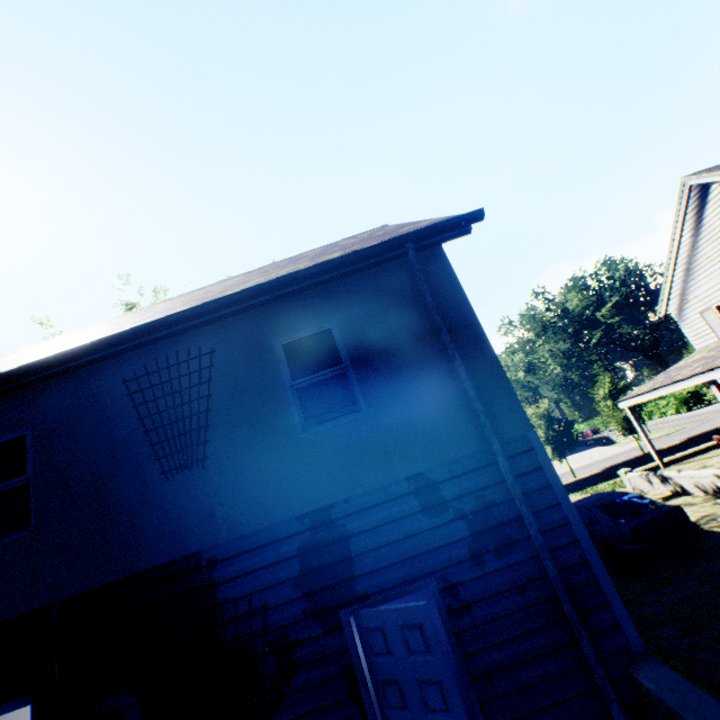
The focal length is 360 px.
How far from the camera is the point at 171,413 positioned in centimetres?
550

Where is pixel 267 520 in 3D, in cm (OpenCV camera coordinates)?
(-126, 218, 489)

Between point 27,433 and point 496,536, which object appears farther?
point 27,433

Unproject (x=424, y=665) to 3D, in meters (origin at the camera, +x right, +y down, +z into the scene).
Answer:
(0.69, 3.27, 3.85)

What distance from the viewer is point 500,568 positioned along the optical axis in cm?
447

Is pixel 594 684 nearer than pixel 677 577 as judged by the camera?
Yes

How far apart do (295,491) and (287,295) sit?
3025 mm

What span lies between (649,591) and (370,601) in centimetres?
756

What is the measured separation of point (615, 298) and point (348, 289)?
94.0 meters

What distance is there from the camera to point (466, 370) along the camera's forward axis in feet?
17.4

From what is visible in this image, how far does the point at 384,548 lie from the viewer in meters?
4.66

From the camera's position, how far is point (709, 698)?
332cm

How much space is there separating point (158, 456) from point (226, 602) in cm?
221

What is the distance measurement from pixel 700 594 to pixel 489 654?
627cm

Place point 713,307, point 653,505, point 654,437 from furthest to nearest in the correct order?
point 654,437 → point 713,307 → point 653,505

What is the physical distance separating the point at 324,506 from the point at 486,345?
3278mm

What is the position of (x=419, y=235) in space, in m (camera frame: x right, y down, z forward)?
(0.92, -1.94, 5.62)

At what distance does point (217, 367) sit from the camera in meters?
5.67

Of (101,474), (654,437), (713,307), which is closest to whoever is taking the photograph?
(101,474)

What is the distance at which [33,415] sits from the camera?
570cm

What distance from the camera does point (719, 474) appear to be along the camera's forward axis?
39.3 ft

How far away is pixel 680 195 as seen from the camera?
16188 millimetres

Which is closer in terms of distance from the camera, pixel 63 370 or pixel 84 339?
pixel 63 370
